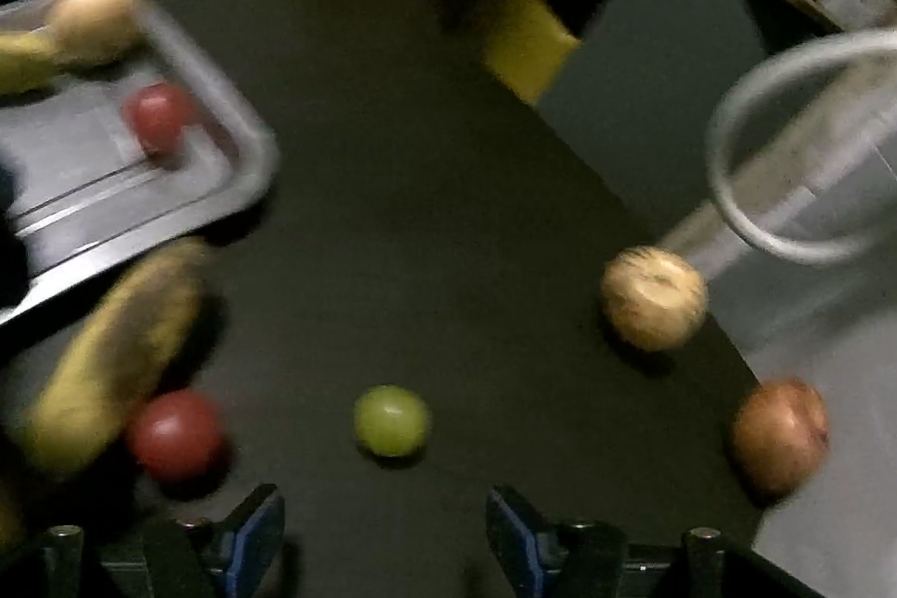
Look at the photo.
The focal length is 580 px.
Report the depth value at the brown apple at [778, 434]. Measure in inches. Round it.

approximately 10 in

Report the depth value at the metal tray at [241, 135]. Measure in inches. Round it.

approximately 9 in

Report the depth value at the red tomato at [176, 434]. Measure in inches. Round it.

approximately 7 in

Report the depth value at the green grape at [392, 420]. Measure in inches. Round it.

approximately 8 in

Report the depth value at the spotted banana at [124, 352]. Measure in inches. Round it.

approximately 7 in

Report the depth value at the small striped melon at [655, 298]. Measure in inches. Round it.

approximately 10 in

